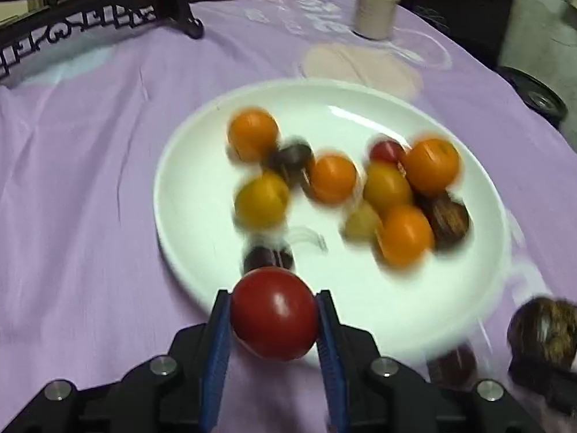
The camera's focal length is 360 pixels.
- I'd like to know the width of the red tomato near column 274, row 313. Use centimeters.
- 2.8 centimeters
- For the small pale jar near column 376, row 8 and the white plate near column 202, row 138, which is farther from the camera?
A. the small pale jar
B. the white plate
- A
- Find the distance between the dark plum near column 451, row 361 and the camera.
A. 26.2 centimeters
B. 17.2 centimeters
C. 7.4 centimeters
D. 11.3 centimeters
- B
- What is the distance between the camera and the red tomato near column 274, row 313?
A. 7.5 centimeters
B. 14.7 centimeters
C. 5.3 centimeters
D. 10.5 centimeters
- D
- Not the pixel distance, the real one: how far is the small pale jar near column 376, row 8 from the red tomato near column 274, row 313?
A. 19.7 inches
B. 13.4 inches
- A
